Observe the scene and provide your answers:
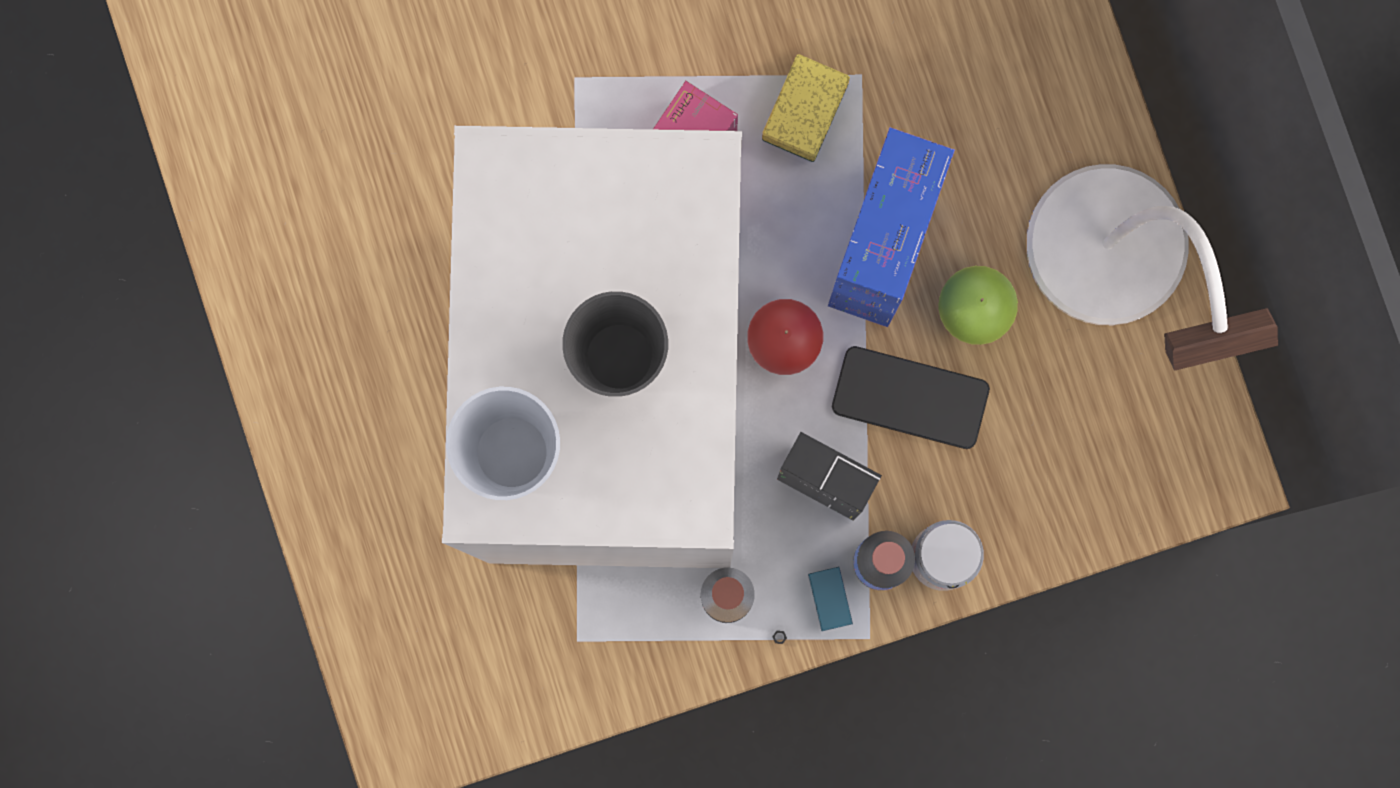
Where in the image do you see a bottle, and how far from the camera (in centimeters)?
[727, 595], 259.4 centimeters

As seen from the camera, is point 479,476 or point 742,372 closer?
point 479,476

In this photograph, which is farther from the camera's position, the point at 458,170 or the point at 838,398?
the point at 838,398

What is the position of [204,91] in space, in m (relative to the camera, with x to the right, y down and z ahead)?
(-0.497, -0.304, 2.805)

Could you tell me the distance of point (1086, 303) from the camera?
2.76 meters

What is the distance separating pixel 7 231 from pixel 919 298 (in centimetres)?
136.1

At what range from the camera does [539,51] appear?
280.7 cm

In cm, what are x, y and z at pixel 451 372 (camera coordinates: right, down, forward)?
(-20.4, -1.8, 229.0)

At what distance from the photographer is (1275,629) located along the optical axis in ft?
11.53

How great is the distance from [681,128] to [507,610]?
1.650 feet

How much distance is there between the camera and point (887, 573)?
2625 mm

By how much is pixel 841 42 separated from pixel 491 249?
64.0cm

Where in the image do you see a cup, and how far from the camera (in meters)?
(503, 443), 2.281 meters

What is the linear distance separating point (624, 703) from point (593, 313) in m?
0.63

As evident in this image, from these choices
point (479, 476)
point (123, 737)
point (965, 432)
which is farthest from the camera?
point (123, 737)

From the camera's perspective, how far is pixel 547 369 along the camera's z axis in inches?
90.17

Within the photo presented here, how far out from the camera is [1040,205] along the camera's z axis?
2.77m

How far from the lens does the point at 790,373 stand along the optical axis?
2.73m

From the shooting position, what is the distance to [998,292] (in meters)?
2.71
